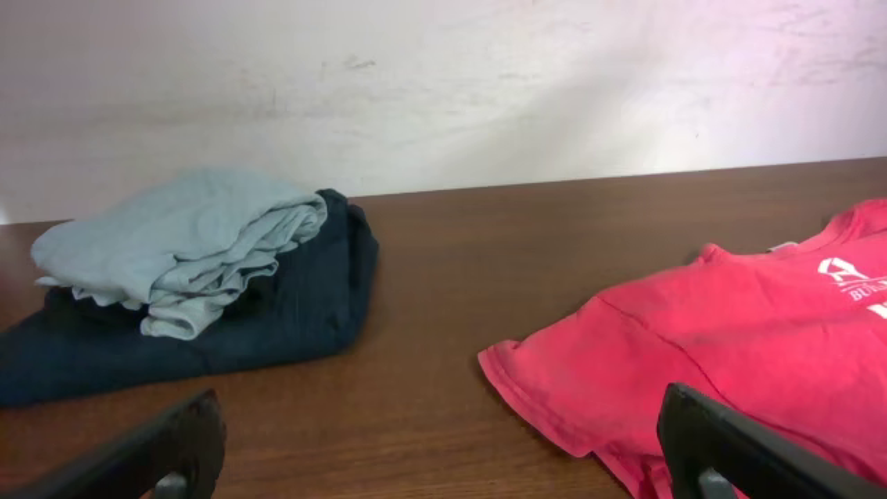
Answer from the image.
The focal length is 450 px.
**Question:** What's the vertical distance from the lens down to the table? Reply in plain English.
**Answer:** The camera is at 0.246 metres.

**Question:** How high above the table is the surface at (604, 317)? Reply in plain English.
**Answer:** Its height is 0.018 metres.

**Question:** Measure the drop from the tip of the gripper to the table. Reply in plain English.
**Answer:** I'd estimate 0.169 metres.

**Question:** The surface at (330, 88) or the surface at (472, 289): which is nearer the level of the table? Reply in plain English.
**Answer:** It's the surface at (472, 289).

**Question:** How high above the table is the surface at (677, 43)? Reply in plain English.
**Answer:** Its height is 0.171 metres.

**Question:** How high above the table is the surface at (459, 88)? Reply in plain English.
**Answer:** Its height is 0.134 metres.

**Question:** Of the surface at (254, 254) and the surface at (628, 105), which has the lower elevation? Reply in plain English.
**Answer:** The surface at (254, 254) is lower.

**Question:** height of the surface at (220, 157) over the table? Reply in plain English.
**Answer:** Its height is 0.069 metres.

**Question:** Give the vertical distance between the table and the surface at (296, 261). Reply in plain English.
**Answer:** It's 0.044 metres up.

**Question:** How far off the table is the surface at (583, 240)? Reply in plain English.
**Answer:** It's 0.000 metres up.

